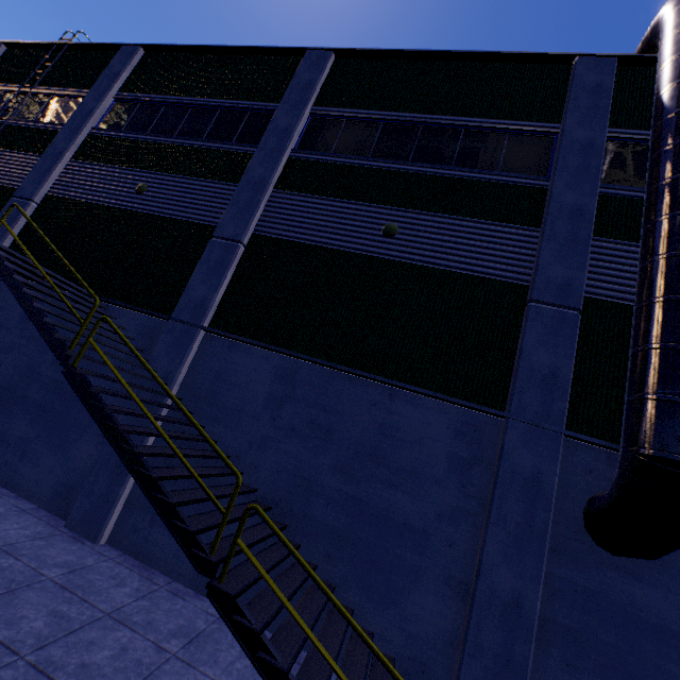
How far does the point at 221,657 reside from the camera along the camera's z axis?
5.10 m

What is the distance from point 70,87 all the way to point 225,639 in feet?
62.0

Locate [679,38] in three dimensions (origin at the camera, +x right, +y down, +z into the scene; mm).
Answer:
(7246, -6430, 7258)

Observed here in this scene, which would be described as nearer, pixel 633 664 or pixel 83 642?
pixel 83 642

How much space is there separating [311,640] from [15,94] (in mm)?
20657

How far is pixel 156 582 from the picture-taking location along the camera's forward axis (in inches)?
251

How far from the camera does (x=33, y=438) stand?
8289 millimetres

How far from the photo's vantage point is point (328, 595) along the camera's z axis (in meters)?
3.87

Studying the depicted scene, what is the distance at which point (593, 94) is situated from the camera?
8.59m

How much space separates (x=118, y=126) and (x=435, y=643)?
17123 mm

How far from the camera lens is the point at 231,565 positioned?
6566mm

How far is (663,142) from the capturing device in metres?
6.59

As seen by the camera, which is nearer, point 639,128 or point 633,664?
point 633,664

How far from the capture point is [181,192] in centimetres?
1029

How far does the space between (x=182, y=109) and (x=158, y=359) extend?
9330mm

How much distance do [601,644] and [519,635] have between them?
1.27 m

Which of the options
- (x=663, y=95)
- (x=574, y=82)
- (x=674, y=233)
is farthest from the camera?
(x=574, y=82)

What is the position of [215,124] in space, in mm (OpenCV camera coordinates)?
(-4142, -7139, 11281)

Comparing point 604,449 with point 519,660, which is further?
point 604,449

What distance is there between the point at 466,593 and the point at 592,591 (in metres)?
1.96

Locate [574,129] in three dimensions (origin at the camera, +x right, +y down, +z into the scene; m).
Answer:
(5.74, -5.17, 8.34)

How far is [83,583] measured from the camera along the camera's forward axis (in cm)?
564

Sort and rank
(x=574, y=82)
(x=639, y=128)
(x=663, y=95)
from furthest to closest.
(x=574, y=82) → (x=639, y=128) → (x=663, y=95)
